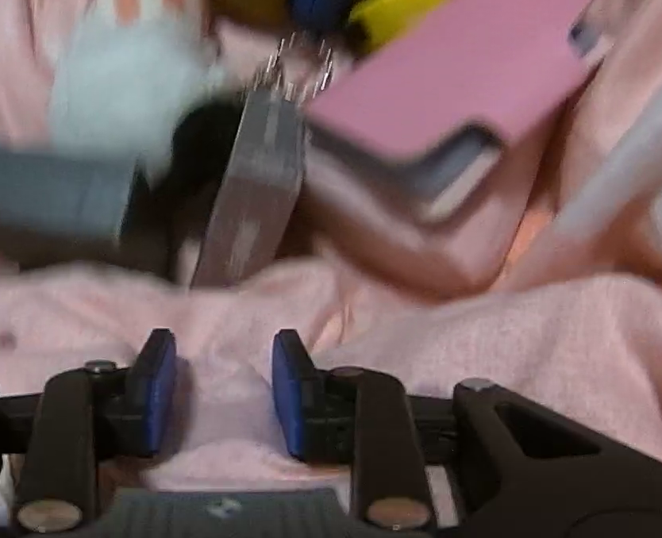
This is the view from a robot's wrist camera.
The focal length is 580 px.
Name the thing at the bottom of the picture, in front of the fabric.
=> A two-jawed gripper
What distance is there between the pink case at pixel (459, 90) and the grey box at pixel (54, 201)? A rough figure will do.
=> 6 inches.
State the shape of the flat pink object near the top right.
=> It is roughly rectangular, with a notch cut into its lower edge.
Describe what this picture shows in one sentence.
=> A black gripper with blue pads on its jaws is held over rumpled pale pink fabric, with a blurry jumble of objects lying beyond it.
